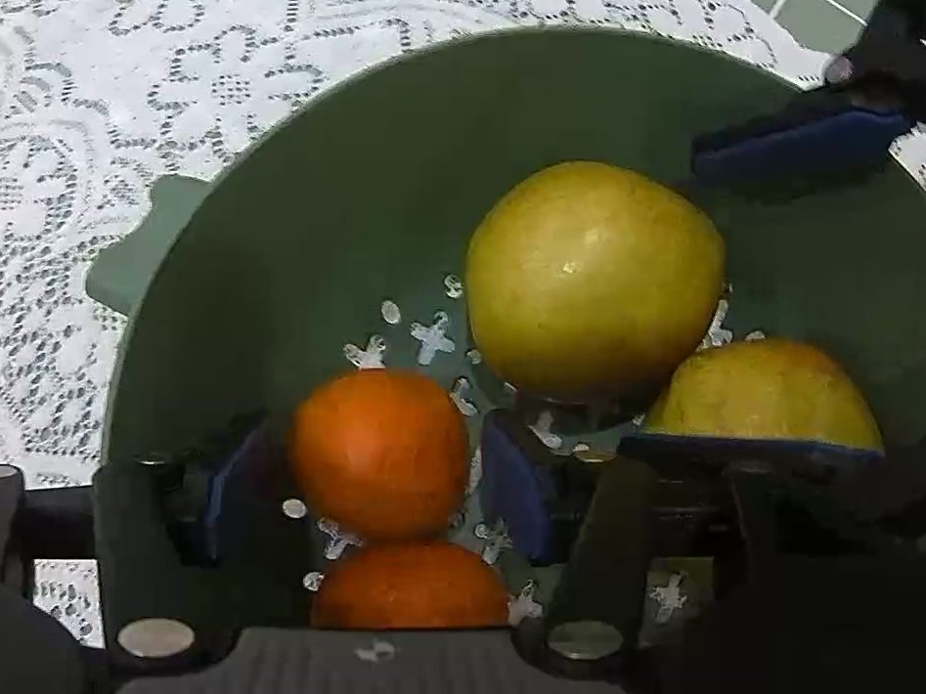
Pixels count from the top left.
### To wedge a folded napkin into the gap between the large yellow-green pear-shaped fruit near (595, 273) and the small bright orange mandarin near (377, 445), which side of the large yellow-green pear-shaped fruit near (595, 273) should it go against, from the camera's view: left or right?
[A] left
[B] right
A

### If the large yellow-green pear-shaped fruit near (595, 273) and the small bright orange mandarin near (377, 445) traded places in a tray, with the small bright orange mandarin near (377, 445) moving to where the large yellow-green pear-shaped fruit near (595, 273) is, which way in the image would the small bright orange mandarin near (377, 445) move, left or right?
[A] left
[B] right
B

